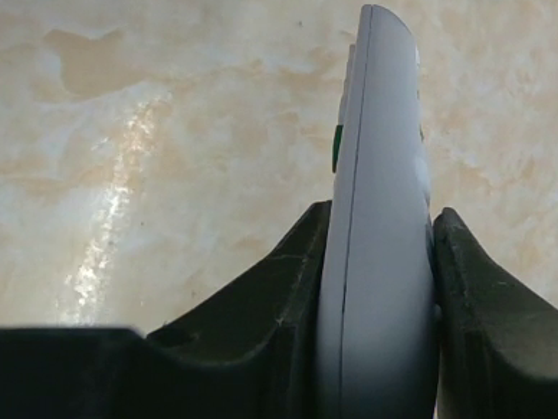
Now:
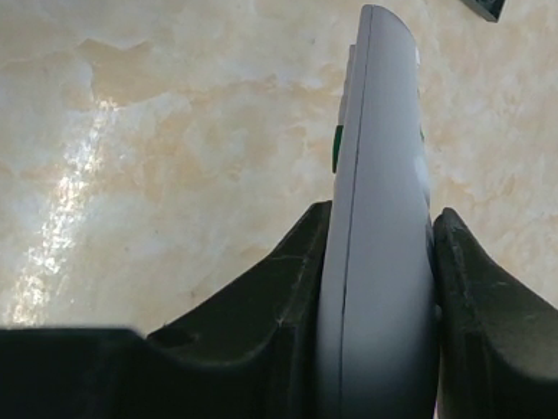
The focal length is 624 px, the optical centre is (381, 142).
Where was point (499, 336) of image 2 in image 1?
on the gripper
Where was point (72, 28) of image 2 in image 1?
[36, 18]
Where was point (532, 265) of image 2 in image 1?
out of view
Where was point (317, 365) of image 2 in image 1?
on the gripper
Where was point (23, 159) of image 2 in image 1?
out of view
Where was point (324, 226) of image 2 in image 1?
on the gripper
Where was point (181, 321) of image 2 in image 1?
on the gripper
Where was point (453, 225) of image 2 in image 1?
on the gripper
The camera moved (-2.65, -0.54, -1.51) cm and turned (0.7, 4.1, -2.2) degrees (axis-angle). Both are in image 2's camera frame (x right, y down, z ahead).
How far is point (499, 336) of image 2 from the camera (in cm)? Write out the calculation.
Match in image 1: it moves with the camera, so can't triangulate
Estimated depth ≈ 7.8 cm
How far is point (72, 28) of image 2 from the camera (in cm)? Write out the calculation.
Match in image 1: (36, 18)
Lens distortion: small
Without the rotation = (36, 18) rotated by (-0.7, -4.1, 2.2) degrees = (-19, 6)
Disparity in x = -19 − 72 = -91 px
Pixels from centre = -19 − 381 = -400 px
Depth = (focal length × move right − pixels from centre × move ahead) ÷ disparity = (624 × (-2.65) − (-400) × (-1.51)) ÷ (-91) = (-1653.6 − 604) ÷ (-91) = -2257.6 ÷ (-91) = 24.8 cm
